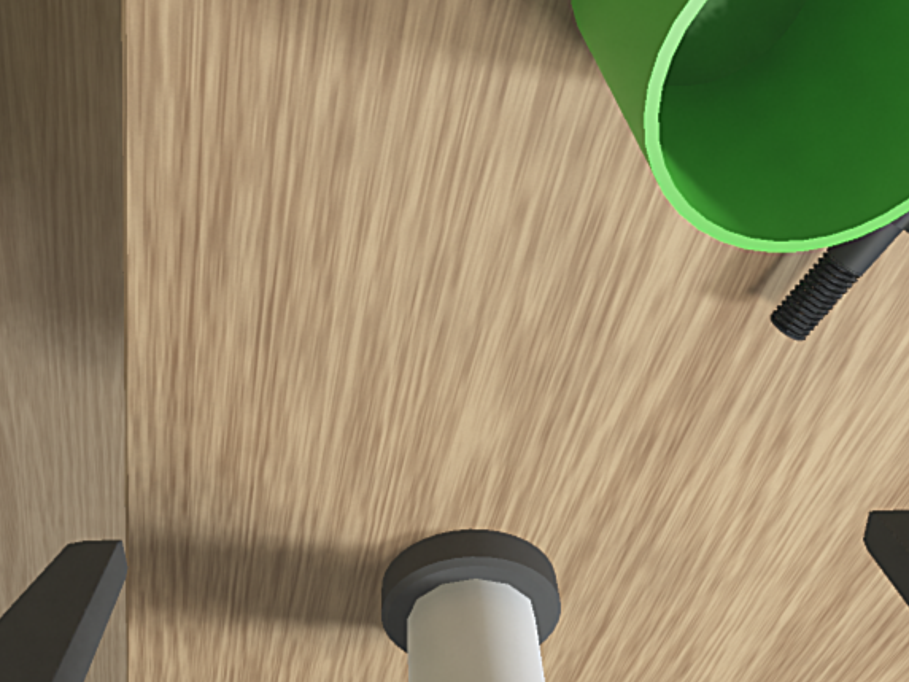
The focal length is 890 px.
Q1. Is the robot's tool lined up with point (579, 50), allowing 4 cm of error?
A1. no

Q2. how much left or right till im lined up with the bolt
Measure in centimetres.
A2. right: 14.5 cm

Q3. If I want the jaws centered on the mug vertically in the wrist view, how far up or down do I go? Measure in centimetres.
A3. up: 2.7 cm

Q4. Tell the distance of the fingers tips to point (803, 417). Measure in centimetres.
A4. 31.9 cm

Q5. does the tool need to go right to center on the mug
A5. yes

